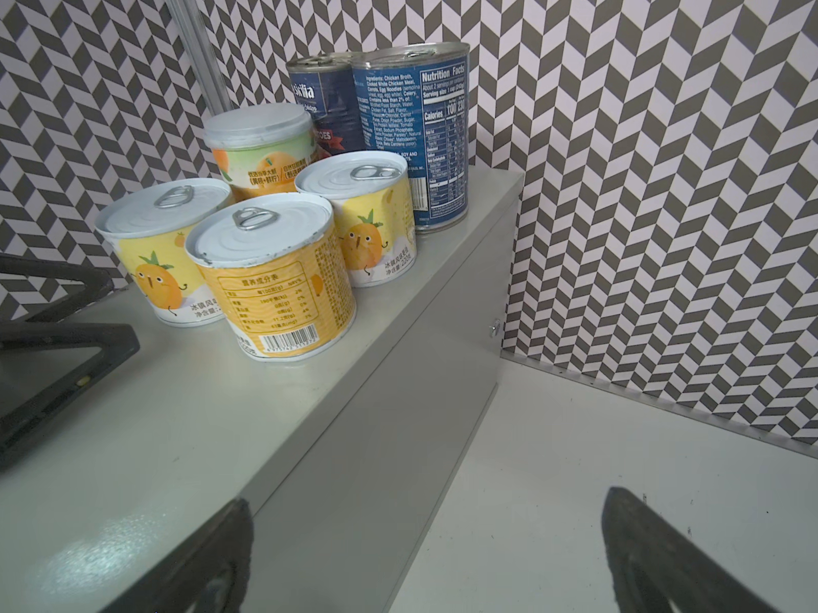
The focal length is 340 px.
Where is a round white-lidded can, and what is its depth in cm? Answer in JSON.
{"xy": [147, 222], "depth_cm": 19.8}
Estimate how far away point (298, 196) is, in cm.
20.7
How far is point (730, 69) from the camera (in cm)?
33.3
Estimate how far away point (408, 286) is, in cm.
23.5
